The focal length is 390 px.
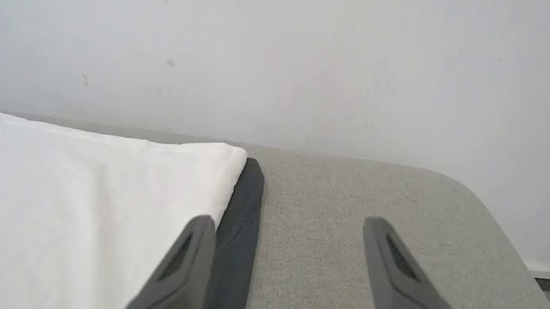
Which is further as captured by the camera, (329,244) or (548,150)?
(548,150)

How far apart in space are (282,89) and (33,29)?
0.348m

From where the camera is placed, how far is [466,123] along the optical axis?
2.001 ft

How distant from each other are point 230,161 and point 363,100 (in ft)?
0.861

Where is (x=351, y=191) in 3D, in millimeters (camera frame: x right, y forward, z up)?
(86, 436, -42)

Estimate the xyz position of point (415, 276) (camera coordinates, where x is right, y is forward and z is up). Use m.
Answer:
(0.031, 0.084, -0.027)

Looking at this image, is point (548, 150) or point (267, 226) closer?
point (267, 226)

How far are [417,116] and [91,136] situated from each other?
455mm

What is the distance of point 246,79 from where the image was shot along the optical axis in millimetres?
576

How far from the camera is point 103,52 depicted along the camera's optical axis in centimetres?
56.1

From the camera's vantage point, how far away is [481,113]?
59.8 centimetres

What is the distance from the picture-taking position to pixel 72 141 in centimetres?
43.1

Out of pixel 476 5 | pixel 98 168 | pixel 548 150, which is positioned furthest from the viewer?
pixel 548 150

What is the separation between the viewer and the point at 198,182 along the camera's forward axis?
1.285ft

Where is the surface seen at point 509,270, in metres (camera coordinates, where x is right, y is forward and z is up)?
(0.241, 0.384, -0.119)

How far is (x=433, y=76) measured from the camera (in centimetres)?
56.6

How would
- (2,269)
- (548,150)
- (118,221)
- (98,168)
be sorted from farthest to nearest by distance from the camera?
(548,150) → (98,168) → (118,221) → (2,269)

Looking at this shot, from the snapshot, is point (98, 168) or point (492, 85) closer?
point (98, 168)

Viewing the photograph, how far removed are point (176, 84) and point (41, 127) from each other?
19.1cm

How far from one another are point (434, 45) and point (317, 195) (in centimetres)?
29.0

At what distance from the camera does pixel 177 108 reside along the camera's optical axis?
0.606 meters

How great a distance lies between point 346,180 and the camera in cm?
45.4

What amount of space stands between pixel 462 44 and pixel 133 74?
46.6 centimetres
